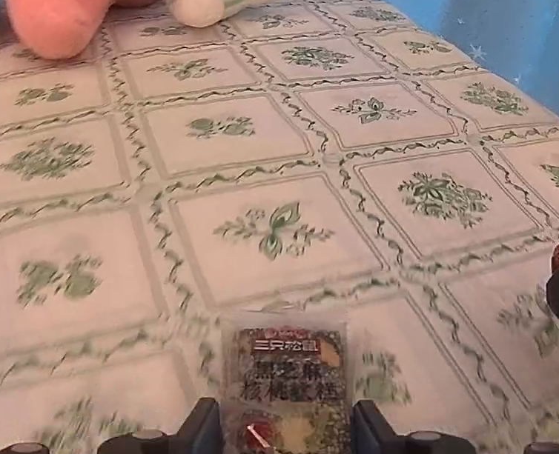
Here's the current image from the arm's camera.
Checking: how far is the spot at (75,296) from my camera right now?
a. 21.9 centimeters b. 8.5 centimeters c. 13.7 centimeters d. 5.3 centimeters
a.
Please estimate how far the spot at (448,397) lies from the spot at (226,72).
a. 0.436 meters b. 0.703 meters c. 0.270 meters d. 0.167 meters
c.
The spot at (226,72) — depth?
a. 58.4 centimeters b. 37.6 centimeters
b.
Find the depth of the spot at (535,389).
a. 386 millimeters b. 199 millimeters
b.
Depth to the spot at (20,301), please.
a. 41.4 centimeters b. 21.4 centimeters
b.
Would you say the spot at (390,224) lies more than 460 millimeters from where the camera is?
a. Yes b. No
b.
